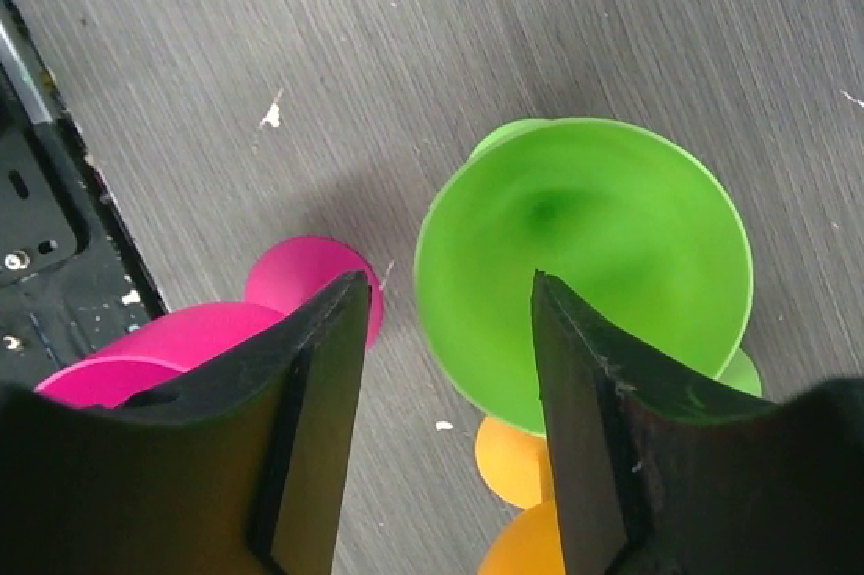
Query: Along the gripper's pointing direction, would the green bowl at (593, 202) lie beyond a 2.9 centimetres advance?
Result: Yes.
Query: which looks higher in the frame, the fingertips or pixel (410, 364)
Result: The fingertips.
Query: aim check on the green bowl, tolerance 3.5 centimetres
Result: No.
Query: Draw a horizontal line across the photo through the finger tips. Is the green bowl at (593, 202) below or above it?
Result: Above.
